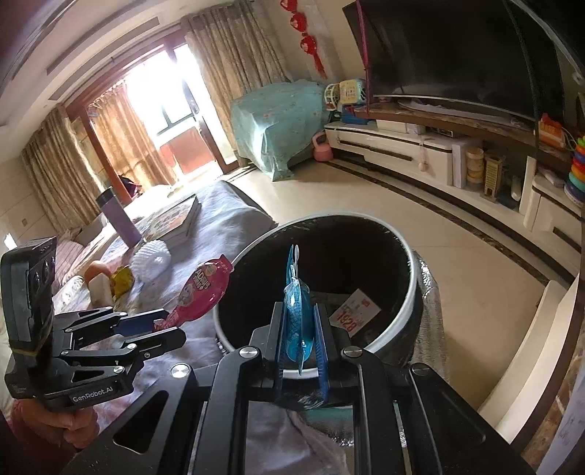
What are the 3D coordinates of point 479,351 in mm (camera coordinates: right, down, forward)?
(499, 275, 419)

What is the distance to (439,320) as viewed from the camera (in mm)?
382

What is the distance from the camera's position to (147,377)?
0.178m

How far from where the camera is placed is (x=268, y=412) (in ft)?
0.539

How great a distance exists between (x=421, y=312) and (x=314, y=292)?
0.174 m

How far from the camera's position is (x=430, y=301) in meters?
0.409

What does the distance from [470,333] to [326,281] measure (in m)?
0.523

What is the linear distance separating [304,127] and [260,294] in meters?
1.596

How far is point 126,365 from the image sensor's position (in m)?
0.103

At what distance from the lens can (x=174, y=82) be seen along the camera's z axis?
6.745ft

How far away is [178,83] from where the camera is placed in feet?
5.298

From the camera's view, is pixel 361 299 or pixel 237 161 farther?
pixel 237 161

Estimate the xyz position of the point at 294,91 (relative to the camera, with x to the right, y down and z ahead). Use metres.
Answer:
(-0.018, -1.293, 1.500)

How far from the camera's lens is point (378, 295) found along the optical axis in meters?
0.255

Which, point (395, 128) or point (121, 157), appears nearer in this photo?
point (395, 128)

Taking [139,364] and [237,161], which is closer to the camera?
[139,364]

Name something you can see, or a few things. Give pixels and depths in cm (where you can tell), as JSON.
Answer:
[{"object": "purple bottle", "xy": [117, 215], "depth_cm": 46.7}, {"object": "bin", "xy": [409, 292], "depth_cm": 14.6}, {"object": "pink wrapper", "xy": [204, 288], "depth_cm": 15.9}, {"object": "blue bone-shaped wrapper", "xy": [297, 310], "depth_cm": 11.1}, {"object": "carton", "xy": [101, 288]}]

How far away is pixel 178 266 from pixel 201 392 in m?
0.299
